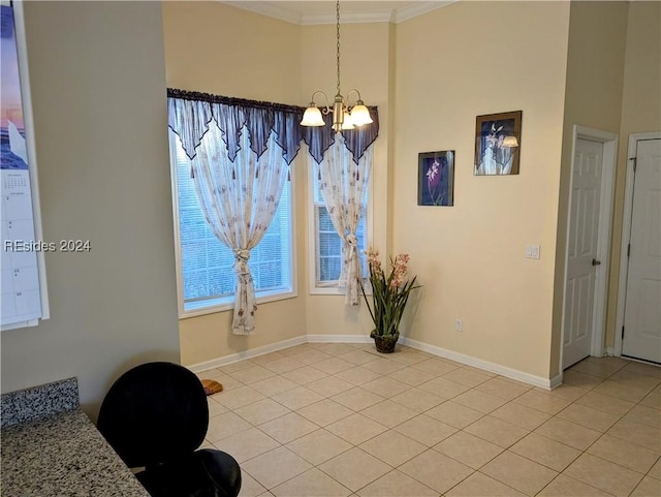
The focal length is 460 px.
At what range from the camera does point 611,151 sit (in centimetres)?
427

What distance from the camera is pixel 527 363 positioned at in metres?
3.90

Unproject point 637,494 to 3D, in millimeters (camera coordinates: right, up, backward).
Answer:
(1646, -1317, -2467)

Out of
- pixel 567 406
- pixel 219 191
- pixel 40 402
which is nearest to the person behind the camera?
pixel 40 402

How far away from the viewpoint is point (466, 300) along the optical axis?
430 centimetres

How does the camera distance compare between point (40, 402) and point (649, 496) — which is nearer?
point (40, 402)

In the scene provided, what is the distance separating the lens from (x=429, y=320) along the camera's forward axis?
4633mm

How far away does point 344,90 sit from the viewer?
4637 millimetres

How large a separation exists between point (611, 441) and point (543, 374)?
0.85 metres

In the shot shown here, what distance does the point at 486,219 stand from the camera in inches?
160

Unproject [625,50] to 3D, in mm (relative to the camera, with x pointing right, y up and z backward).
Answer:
(2699, 1815, -4215)

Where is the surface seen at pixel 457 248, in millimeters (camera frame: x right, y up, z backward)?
(1186, 0, -4316)

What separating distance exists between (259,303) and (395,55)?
9.30 ft

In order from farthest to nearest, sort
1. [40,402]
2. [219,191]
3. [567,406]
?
[219,191], [567,406], [40,402]

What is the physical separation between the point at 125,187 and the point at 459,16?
3578 millimetres

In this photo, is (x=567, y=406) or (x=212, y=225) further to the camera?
(x=212, y=225)

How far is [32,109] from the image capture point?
4.87 feet

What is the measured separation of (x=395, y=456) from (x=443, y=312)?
6.33 ft

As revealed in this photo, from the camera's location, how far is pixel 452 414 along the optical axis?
3.35m

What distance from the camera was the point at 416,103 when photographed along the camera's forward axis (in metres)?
4.52

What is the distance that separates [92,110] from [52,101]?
0.41 feet

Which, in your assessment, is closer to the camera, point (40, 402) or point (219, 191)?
point (40, 402)

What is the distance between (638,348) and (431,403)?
7.71 feet
